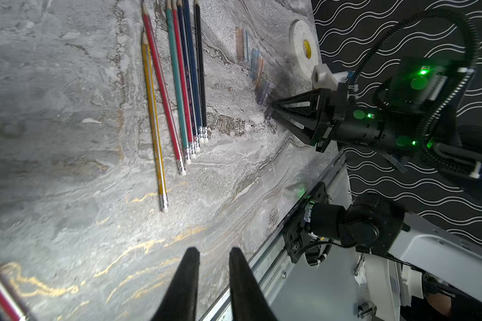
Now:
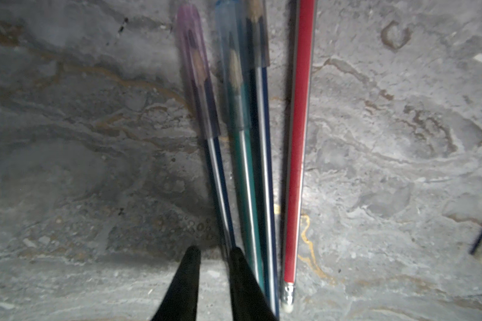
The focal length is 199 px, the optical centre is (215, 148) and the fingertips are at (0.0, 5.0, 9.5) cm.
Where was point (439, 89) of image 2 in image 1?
[70, 144]
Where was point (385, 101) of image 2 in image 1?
[32, 165]
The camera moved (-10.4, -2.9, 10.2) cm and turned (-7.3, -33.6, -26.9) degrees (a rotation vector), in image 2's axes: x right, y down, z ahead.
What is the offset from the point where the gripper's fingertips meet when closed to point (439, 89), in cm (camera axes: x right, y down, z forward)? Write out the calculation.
Match in image 1: (70, 144)
Lens distortion: small
Corrected for the turn = (70, 144) rotated by (7.3, 33.6, 26.9) degrees = (221, 91)
Parallax in x = 221 - 439 = -218 px
Pixels from centre = 221 - 215 = 6 px
Depth = (focal length * move right - pixels from centre * move ahead) / parallax = (199 * (-10.4) - 6 * 10.2) / (-218) = (-2069.6 - 61.2) / (-218) = -2130.8 / (-218) = 9.8 cm
Right of the camera: about 11.0 cm
Down from the camera: about -2.7 cm
From the fingertips = (right, down, depth) - fingertips = (11.0, -2.7, 9.8) - (0.0, 5.0, 9.5) = (11.0, -7.7, 0.3) cm
Between the fingers? no
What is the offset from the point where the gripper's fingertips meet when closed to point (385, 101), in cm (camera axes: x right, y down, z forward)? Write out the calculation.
Match in image 1: (32, 165)
Lens distortion: small
Corrected for the turn = (32, 165) rotated by (7.3, 33.6, 26.9) degrees = (193, 98)
Parallax in x = 193 - 385 = -192 px
Pixels from centre = 193 - 215 = -22 px
Depth = (focal length * move right - pixels from centre * move ahead) / parallax = (199 * (-10.4) - (-22) * 10.2) / (-192) = (-2069.6 - (-224.4)) / (-192) = -1845.2 / (-192) = 9.6 cm
Right of the camera: about 8.2 cm
Down from the camera: about -2.1 cm
From the fingertips = (right, down, depth) - fingertips = (8.2, -2.1, 9.6) - (0.0, 5.0, 9.5) = (8.2, -7.1, 0.1) cm
Between the fingers? no
